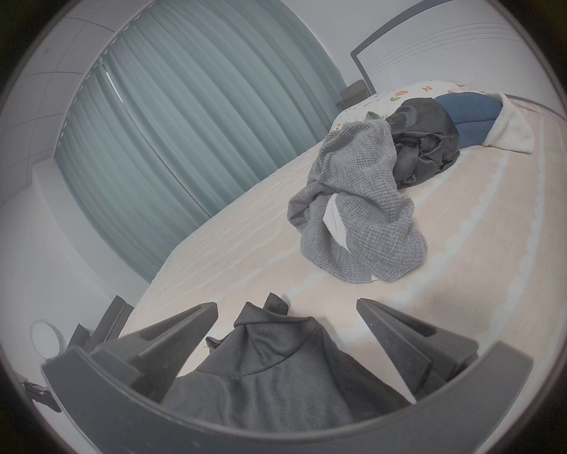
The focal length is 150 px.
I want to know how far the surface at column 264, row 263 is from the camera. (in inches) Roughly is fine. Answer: 10 in
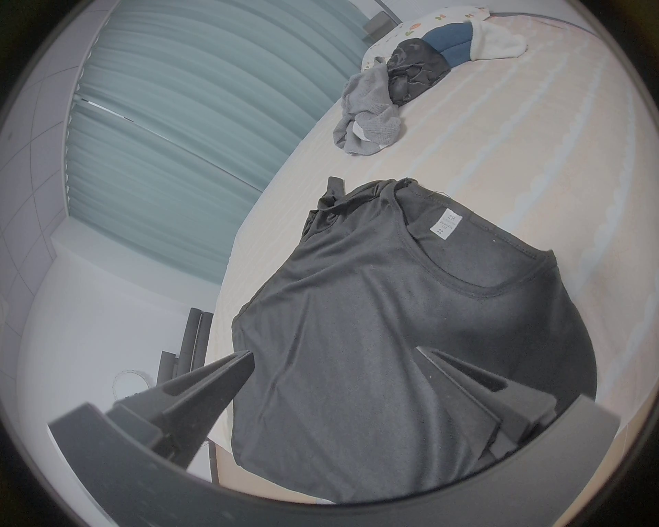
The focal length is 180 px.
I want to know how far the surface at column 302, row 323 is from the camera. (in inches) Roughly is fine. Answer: 11 in
